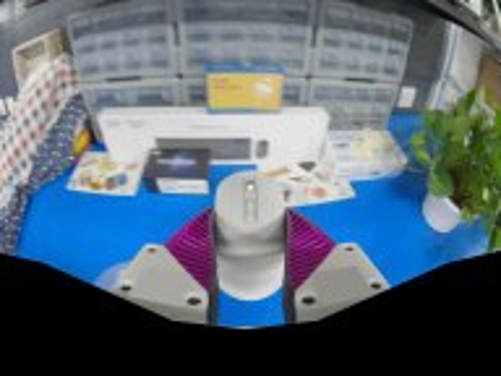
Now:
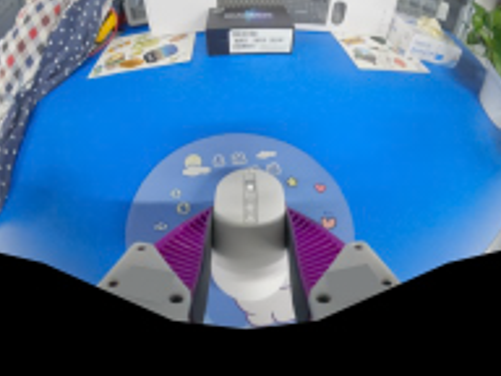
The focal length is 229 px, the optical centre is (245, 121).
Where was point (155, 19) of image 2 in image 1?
[112, 150]
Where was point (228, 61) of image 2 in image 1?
[162, 198]
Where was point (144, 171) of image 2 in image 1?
[98, 272]
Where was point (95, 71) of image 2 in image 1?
[72, 184]
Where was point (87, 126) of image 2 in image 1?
[66, 231]
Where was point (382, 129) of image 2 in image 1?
hidden
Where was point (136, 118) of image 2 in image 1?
[95, 236]
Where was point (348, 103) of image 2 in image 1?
hidden
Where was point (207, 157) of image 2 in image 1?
hidden
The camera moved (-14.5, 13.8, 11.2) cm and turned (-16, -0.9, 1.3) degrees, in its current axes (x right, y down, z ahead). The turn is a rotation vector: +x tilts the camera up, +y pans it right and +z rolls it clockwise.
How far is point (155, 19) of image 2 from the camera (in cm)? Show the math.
Same point in image 1: (112, 150)
Lens distortion: too large to triangulate
Depth ~ 39.3 cm
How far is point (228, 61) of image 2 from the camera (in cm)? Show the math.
Same point in image 1: (162, 198)
Lens distortion: too large to triangulate
Depth ~ 36.0 cm
